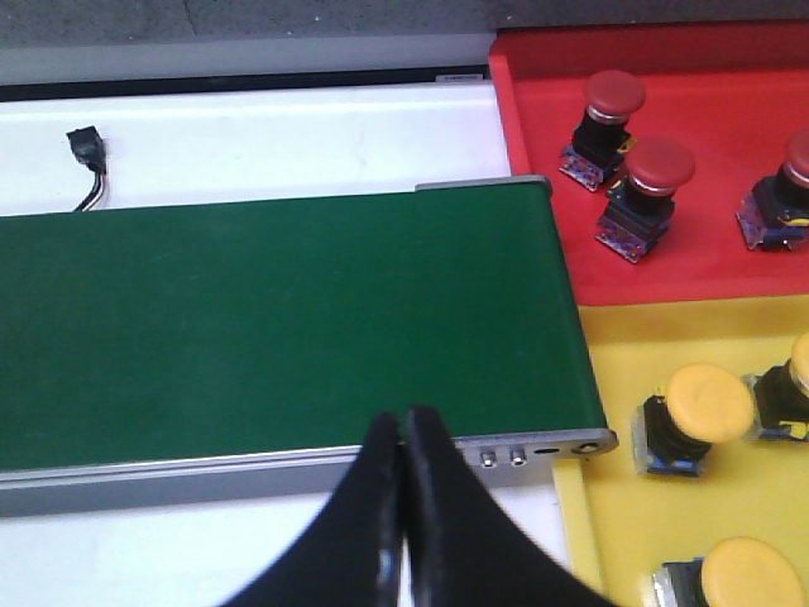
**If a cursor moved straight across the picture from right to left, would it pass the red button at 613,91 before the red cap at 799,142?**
no

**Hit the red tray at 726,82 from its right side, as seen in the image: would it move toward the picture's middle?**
yes

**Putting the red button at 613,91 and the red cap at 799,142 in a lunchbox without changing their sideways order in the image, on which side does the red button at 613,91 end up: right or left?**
left

